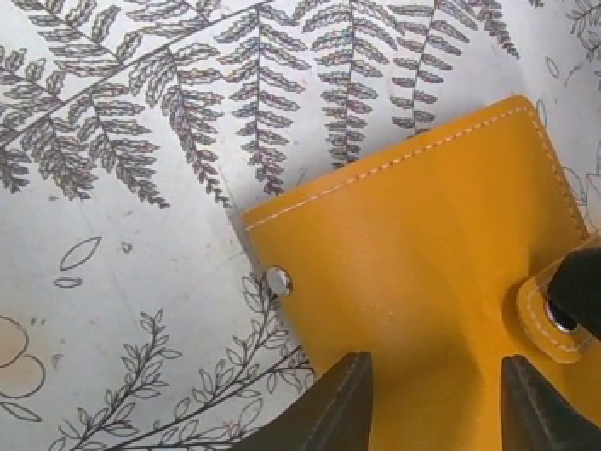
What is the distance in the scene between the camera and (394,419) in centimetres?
15.5

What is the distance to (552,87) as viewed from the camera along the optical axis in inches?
7.87

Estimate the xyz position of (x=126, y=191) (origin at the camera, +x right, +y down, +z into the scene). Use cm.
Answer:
(-3.4, -0.7, 15.8)

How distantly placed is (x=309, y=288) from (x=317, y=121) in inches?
1.64

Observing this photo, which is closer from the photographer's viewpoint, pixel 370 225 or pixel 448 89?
pixel 370 225

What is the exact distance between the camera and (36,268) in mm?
151

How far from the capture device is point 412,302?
0.156 m

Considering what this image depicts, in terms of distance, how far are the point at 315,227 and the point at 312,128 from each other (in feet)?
0.097

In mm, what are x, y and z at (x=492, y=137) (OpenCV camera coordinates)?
(45, -21, 166)

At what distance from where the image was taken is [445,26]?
0.191 m

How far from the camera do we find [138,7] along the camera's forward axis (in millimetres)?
166

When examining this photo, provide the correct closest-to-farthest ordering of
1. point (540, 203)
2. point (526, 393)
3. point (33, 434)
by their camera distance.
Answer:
point (526, 393), point (33, 434), point (540, 203)

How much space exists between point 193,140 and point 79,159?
0.023m

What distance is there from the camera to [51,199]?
0.154 metres

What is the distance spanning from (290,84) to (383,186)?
0.035 m

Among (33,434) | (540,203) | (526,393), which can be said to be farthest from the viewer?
(540,203)

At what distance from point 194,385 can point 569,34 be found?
142mm

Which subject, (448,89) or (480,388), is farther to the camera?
(448,89)

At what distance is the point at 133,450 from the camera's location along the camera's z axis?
15.0 centimetres

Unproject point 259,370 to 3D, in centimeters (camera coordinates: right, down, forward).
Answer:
(-0.8, 3.1, 16.0)

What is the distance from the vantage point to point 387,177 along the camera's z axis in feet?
0.516

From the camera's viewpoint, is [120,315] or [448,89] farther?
[448,89]
